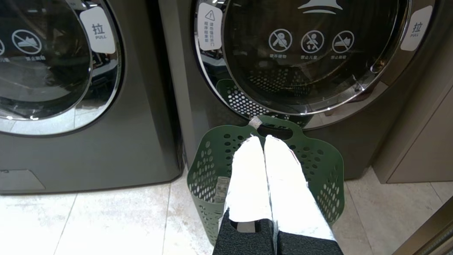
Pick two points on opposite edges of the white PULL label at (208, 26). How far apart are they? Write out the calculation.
True size ≈ 5.1 cm
Opposite edges: (197, 26), (221, 27)
Apparent size = sqrt((221 - 197)^2 + (27 - 26)^2) = 24 px
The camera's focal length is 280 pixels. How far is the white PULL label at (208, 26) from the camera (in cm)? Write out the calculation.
Distance from the camera = focal length * true size / apparent size = 280 * 5.1 / 24 = 59.5 cm
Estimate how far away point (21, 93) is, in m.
0.70
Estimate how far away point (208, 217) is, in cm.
71.2
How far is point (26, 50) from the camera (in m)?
0.62
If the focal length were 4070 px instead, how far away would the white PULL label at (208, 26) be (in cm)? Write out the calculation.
Distance from the camera = focal length * true size / apparent size = 4070 * 5.1 / 24 = 864.9 cm
